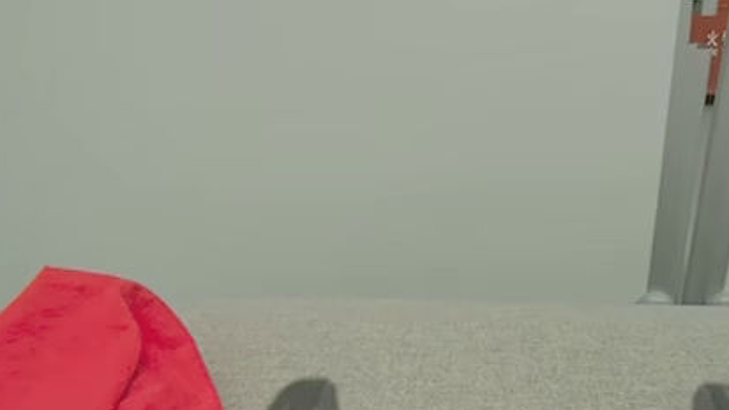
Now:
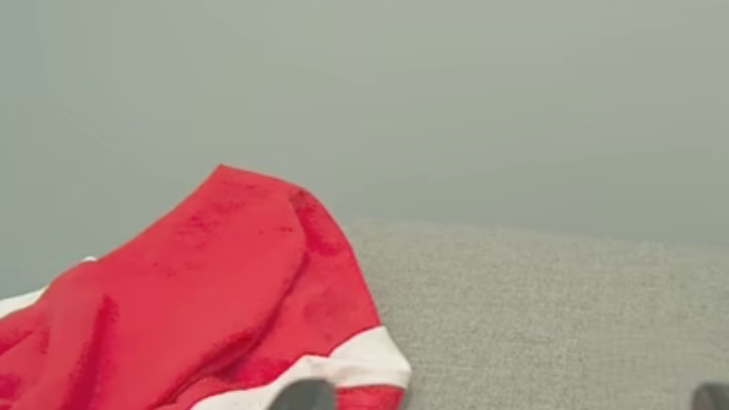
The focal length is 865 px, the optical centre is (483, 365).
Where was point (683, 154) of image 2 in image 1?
[537, 207]
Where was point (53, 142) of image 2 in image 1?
out of view
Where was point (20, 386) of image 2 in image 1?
out of view
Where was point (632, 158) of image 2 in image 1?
[488, 213]
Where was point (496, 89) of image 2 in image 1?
[348, 154]
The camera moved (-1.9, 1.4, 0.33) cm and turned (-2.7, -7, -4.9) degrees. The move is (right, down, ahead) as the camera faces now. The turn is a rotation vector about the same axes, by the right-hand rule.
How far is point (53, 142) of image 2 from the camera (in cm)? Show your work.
Same point in image 1: out of view, so can't triangulate
Depth ≈ 80.7 cm
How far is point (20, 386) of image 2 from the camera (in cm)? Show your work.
Same point in image 1: out of view, so can't triangulate
Depth ≈ 29.6 cm
